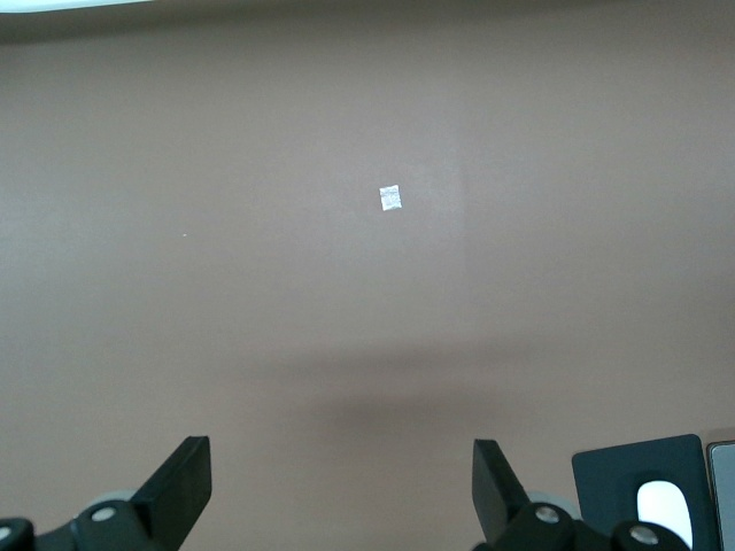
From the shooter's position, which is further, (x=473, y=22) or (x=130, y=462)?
(x=130, y=462)

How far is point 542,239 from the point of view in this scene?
561 mm

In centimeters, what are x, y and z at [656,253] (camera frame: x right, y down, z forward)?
(35.6, -3.4, 55.2)

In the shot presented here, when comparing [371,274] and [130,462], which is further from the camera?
[130,462]

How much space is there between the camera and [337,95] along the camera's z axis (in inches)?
22.43

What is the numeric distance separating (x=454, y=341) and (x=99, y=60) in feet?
1.972

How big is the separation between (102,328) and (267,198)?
0.965 feet

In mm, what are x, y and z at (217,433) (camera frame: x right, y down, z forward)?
(-210, 210, 607)

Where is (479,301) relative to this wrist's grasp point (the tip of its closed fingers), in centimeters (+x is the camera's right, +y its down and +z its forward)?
(14.9, -3.6, 40.7)

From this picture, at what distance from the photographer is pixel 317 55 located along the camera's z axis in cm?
56.8

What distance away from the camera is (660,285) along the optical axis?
0.554 m

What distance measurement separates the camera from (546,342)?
1.864 ft

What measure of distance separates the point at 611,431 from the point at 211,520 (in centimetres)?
55.1

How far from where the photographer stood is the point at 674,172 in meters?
0.545

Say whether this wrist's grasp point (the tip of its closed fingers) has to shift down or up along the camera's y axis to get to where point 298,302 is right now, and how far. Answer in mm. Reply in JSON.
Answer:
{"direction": "up", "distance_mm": 33}

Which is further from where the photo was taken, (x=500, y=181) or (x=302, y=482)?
(x=302, y=482)

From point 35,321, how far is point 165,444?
25.2cm

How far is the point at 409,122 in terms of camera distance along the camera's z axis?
1.854ft

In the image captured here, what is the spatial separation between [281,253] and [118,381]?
294 millimetres

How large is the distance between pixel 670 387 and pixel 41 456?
858 millimetres

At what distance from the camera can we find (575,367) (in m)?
0.567

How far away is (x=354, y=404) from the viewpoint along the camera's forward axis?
59.1 cm

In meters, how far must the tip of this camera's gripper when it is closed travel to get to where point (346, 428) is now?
0.451

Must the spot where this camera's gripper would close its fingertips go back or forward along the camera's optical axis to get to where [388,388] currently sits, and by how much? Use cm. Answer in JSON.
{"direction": "forward", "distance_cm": 42.2}

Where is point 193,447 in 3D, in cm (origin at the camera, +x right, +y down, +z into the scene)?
(-5.6, 5.2, 13.9)
